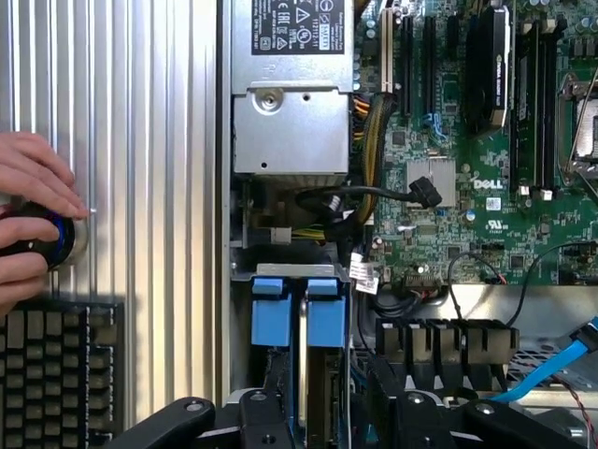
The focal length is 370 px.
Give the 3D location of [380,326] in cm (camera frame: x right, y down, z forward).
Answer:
(6.3, 7.5, 28.2)

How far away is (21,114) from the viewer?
15.06 inches

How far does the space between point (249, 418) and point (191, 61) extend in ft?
1.217

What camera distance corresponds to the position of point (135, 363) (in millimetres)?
380

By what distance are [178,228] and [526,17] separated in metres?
0.385

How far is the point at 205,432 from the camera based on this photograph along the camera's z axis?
0.299ft

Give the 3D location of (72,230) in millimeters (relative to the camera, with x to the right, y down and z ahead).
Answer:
(-223, 2, 360)

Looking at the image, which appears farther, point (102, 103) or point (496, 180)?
point (102, 103)

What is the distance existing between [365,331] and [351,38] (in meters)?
0.261

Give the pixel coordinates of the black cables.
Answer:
(374,191)

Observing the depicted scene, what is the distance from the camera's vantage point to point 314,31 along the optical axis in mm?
198

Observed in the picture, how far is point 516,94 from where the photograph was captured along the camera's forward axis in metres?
0.331

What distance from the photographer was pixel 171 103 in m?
0.375

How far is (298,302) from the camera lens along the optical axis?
0.729 ft

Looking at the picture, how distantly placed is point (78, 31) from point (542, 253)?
0.510m

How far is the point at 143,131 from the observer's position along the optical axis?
0.378 metres

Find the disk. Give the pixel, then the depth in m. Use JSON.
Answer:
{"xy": [325, 323], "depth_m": 0.212}

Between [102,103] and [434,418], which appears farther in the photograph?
[102,103]

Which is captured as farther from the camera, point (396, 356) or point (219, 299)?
point (219, 299)

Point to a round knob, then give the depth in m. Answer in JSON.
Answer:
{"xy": [52, 239], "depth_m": 0.335}
